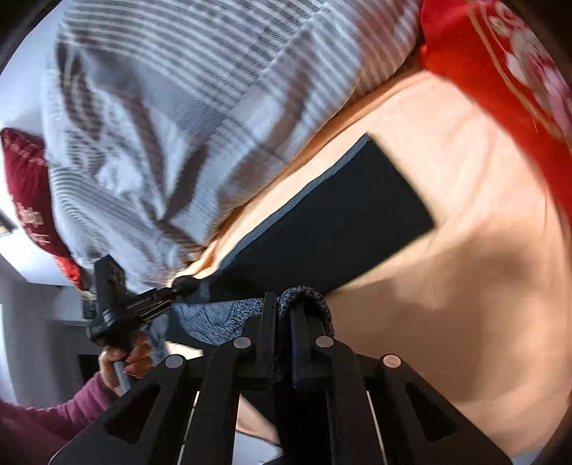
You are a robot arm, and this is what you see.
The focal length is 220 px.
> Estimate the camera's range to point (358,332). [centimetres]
About 20.5 centimetres
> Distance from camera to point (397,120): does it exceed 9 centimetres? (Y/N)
Y
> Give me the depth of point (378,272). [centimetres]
About 20.3 centimetres
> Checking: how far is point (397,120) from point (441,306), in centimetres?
About 20.0 centimetres
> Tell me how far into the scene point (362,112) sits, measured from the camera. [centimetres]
About 23.1 centimetres
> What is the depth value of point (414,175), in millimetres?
About 186 millimetres
